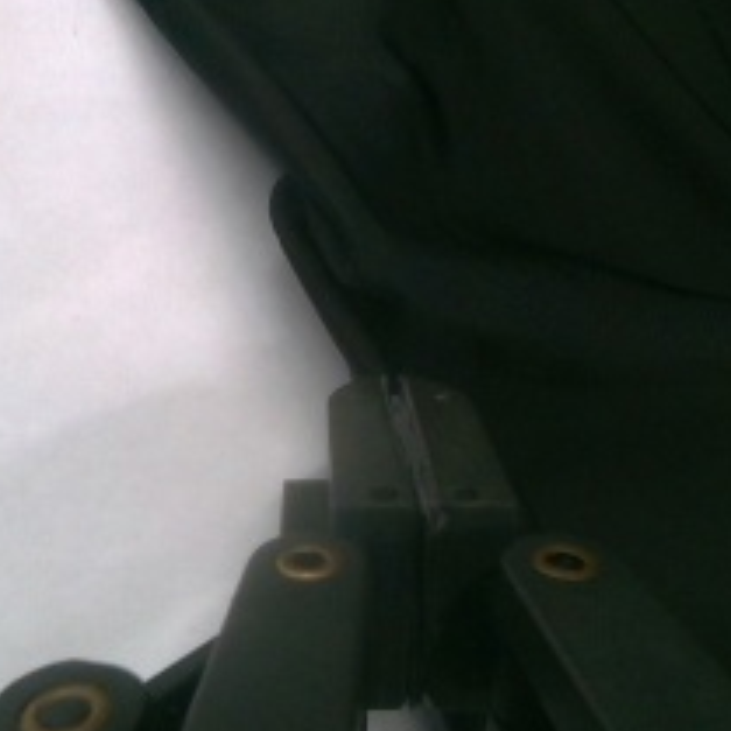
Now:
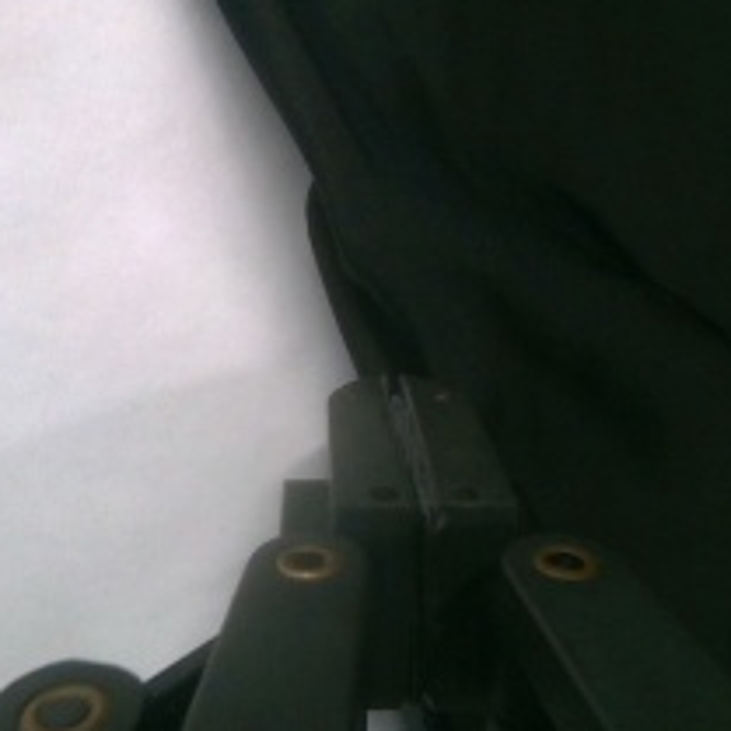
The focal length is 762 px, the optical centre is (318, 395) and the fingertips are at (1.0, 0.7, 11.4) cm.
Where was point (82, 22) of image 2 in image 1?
[51, 66]
